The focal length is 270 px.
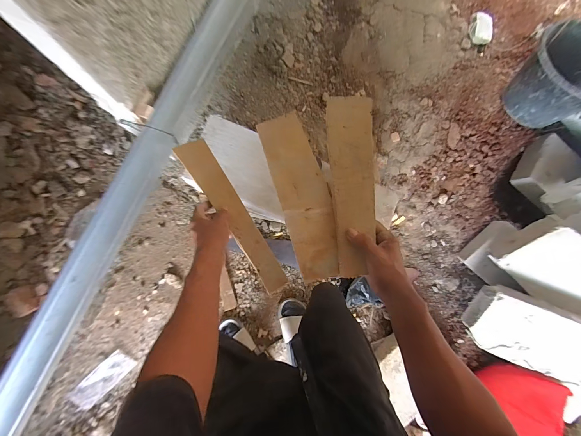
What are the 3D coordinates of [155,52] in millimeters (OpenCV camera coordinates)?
(-277, -339, 568)

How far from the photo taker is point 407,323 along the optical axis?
375 mm

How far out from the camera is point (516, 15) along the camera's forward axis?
105.1 cm

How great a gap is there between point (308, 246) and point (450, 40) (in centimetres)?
111.8

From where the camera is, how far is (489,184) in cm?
97.2

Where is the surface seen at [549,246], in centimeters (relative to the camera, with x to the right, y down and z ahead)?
(72.5, 8.1, 76.2)

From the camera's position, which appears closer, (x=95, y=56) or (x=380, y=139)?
(x=95, y=56)

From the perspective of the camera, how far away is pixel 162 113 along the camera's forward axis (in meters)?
0.66

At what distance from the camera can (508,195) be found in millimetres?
998

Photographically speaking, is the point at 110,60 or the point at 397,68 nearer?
the point at 110,60

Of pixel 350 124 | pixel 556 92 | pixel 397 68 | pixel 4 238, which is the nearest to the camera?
pixel 350 124

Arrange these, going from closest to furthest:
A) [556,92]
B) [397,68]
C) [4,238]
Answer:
[556,92] < [4,238] < [397,68]

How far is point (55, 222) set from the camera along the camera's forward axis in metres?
0.90

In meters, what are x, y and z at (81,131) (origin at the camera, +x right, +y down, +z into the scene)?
(-0.694, -0.286, 0.917)

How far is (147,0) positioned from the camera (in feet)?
1.59

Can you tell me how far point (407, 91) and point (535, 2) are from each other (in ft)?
1.87

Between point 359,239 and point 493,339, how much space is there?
30.60 inches

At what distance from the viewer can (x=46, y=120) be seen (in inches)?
36.53

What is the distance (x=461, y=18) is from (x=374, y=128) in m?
0.56

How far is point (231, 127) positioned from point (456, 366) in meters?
0.72

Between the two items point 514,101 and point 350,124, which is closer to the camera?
point 350,124

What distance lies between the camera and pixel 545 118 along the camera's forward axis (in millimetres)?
863

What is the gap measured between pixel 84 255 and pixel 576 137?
1.49m
